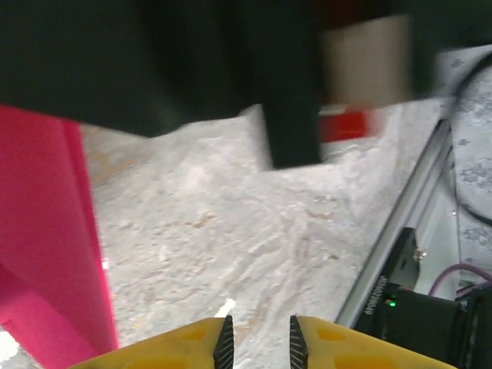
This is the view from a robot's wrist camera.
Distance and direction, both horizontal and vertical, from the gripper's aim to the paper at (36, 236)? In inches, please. 2.7 left and 0.5 up
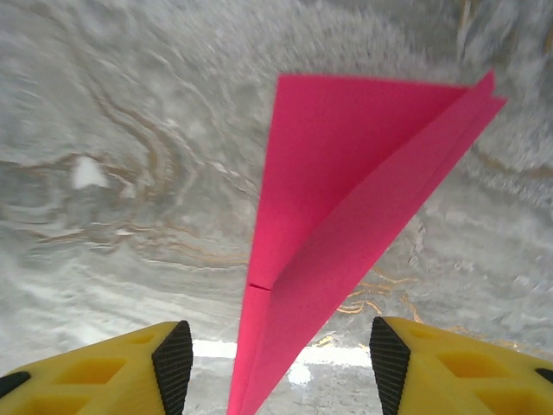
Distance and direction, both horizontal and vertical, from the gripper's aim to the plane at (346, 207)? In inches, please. 1.2 right and 0.3 up
